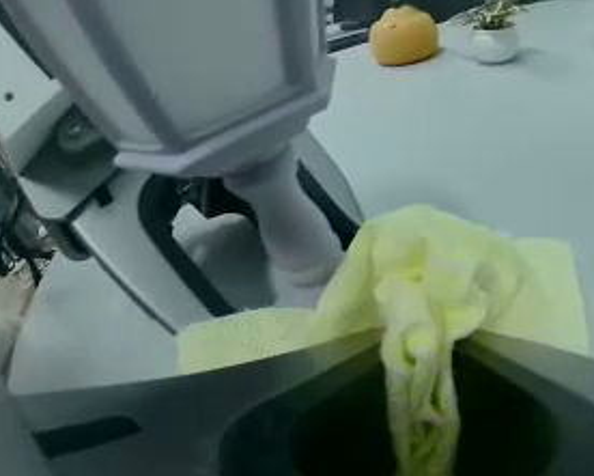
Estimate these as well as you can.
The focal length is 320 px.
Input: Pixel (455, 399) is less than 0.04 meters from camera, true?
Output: No
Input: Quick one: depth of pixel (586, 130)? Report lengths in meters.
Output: Approx. 0.161 meters
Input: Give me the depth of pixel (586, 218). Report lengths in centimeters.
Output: Approx. 12.4 centimeters
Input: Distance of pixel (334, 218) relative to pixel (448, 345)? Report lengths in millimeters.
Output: Approx. 83 millimeters
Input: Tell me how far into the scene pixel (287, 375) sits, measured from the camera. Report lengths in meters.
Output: Approx. 0.082 meters
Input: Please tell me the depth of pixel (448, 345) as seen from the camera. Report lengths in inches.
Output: Approx. 3.7 inches
